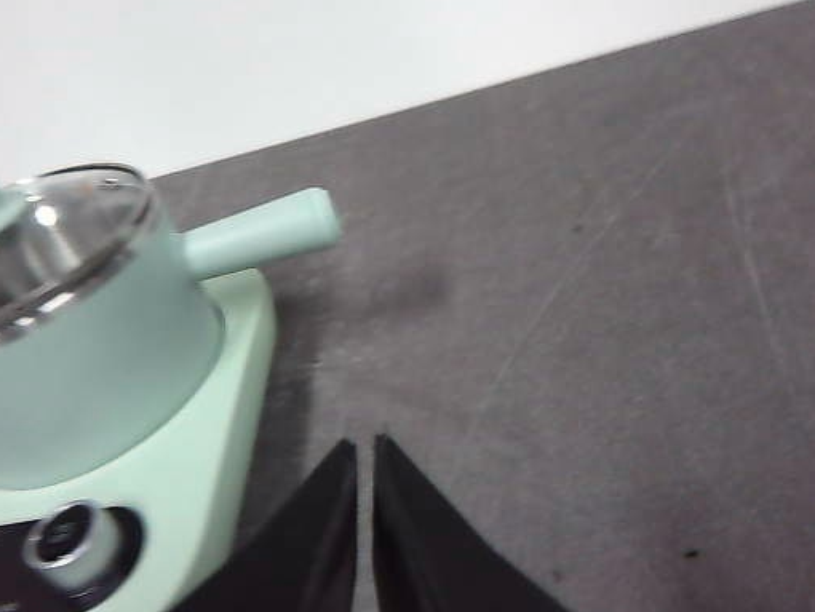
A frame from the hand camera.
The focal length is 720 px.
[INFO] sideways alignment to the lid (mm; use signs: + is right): -172
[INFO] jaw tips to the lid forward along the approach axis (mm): 231
